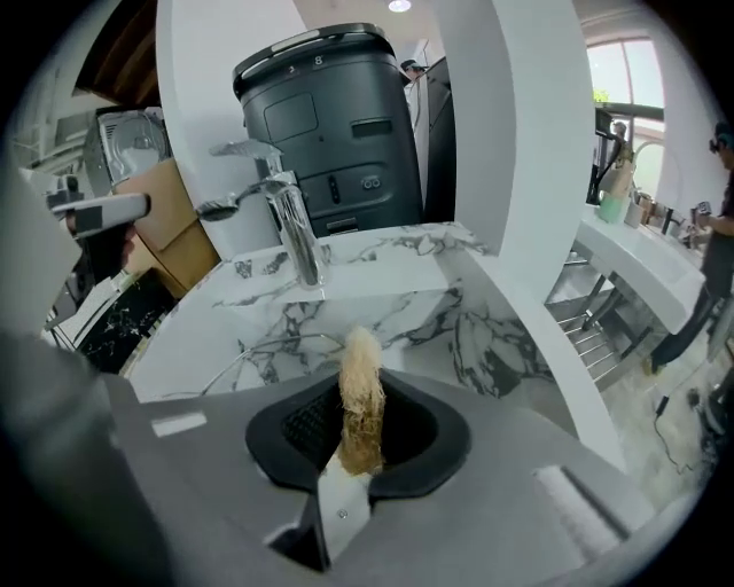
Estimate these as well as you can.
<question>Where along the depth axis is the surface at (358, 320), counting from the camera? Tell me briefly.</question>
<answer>The depth of the surface at (358, 320) is 23.4 centimetres.</answer>
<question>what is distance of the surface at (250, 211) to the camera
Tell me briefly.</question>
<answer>In this image, the depth of the surface at (250, 211) is roughly 63.1 centimetres.</answer>
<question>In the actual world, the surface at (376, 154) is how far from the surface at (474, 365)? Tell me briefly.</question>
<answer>A string stretched from the surface at (376, 154) to the surface at (474, 365) would measure 55.1 centimetres.</answer>
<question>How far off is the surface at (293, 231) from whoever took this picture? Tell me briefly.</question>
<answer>The z-distance from the camera to the surface at (293, 231) is 18.5 centimetres.</answer>
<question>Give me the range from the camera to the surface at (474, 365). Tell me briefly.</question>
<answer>Relative to the camera, the surface at (474, 365) sits at a depth of 17.0 centimetres.</answer>
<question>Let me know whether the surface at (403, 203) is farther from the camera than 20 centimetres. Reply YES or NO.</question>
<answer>YES</answer>
